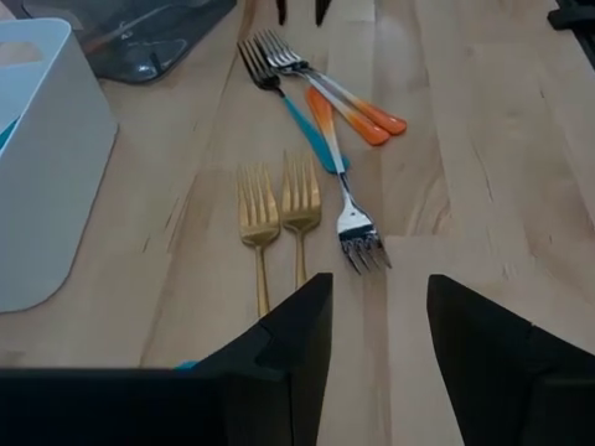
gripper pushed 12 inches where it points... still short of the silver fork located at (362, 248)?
no
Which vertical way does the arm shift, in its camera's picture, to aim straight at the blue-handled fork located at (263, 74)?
up
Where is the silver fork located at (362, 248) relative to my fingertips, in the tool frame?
0.1 inches left, 1.8 inches down and 5.6 inches forward
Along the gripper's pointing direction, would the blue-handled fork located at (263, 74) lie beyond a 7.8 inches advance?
yes
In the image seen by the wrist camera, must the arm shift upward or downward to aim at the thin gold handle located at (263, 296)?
down
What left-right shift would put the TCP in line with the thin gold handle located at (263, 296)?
2.5 inches left
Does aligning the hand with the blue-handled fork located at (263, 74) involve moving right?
no
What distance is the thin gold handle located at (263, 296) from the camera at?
approx. 9.5 inches
